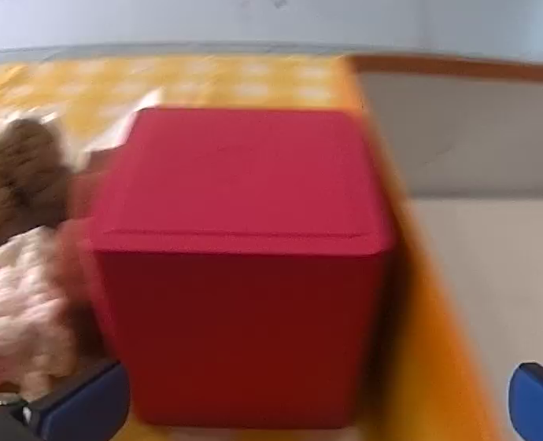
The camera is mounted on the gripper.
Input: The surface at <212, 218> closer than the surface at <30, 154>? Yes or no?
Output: Yes.
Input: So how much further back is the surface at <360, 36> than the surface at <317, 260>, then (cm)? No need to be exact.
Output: About 155 centimetres.
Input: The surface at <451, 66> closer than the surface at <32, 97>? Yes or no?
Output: Yes.
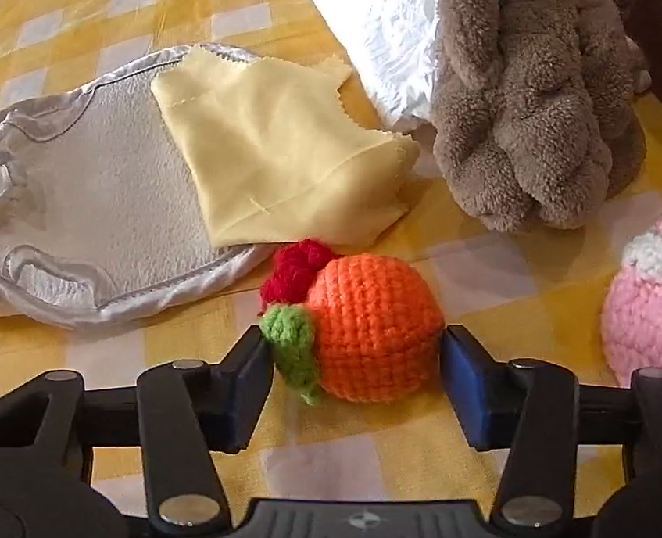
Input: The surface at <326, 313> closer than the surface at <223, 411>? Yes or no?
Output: No.
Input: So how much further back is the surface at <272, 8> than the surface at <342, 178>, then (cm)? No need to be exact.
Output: About 9 centimetres.
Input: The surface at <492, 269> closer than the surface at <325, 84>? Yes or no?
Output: Yes.
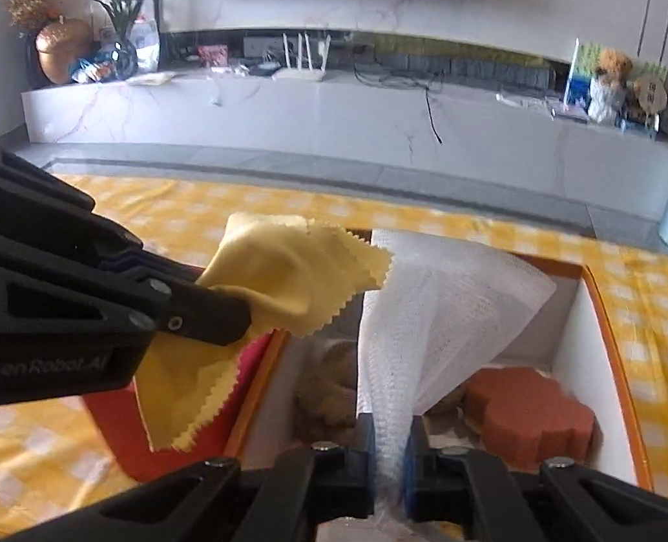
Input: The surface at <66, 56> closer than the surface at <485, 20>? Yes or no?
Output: No.
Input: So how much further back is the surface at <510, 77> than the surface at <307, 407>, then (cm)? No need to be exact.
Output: About 141 centimetres.
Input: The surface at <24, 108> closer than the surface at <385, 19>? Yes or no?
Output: No.
